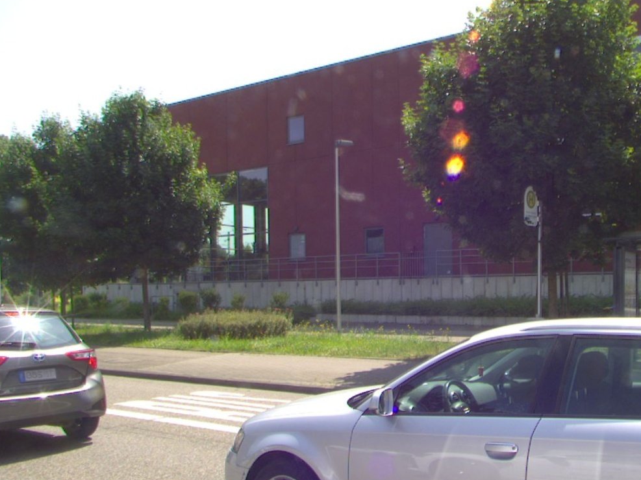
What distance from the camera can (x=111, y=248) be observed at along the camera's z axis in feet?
72.9

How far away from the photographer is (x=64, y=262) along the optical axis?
27.0 metres

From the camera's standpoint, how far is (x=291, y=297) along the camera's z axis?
31.3 metres

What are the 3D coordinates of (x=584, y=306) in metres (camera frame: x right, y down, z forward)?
(9.19, 2.19, 21.12)

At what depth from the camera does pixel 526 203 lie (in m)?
12.1

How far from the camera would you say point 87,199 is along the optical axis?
2332 centimetres

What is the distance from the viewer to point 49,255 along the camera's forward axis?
26.9m

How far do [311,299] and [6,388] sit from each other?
24.2m

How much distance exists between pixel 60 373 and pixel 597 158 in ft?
31.8

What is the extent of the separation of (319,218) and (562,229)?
1915 centimetres

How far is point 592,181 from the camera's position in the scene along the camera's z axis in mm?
11552

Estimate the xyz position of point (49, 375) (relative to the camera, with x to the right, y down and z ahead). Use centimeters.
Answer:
(-275, 137, 694)

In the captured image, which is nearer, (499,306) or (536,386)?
(536,386)

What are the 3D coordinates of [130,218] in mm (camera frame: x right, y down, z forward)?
(-6342, -640, 22959)

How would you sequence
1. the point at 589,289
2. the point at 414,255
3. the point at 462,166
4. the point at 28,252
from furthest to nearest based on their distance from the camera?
1. the point at 414,255
2. the point at 28,252
3. the point at 589,289
4. the point at 462,166

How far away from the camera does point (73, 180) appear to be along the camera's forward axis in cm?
2310

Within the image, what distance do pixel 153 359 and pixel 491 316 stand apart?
41.4 feet

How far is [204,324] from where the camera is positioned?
19705 mm

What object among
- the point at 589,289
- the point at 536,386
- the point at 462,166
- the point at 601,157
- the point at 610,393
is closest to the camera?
the point at 536,386

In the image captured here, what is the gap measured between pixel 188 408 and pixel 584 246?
7831 mm

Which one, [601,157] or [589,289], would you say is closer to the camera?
[601,157]

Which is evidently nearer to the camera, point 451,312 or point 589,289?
point 589,289

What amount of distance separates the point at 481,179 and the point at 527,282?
13040mm
